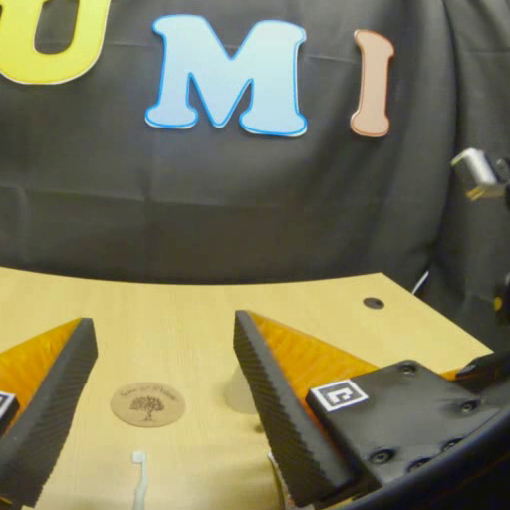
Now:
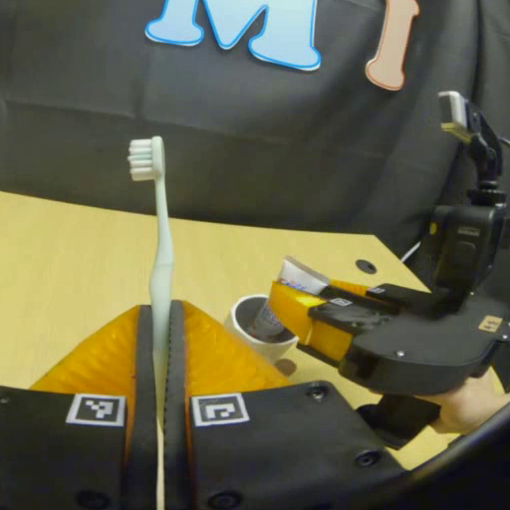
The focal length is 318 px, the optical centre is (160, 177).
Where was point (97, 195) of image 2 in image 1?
[116, 270]
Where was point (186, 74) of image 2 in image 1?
[186, 155]
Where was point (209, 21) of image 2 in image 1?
[202, 101]
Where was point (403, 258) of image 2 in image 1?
[414, 290]
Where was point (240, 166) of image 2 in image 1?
[245, 232]
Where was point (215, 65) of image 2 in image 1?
[211, 143]
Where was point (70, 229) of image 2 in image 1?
[96, 303]
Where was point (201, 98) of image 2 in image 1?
[202, 174]
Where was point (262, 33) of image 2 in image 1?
[250, 107]
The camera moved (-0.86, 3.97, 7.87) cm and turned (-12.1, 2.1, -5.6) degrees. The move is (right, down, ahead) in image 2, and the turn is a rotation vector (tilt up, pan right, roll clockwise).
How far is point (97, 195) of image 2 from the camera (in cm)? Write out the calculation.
Same point in image 1: (116, 270)
Lens distortion: too large to triangulate
Depth by eye ≈ 78.9 cm
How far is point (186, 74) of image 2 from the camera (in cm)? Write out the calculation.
Same point in image 1: (186, 155)
Lens distortion: too large to triangulate
Depth by eye ≈ 68.6 cm
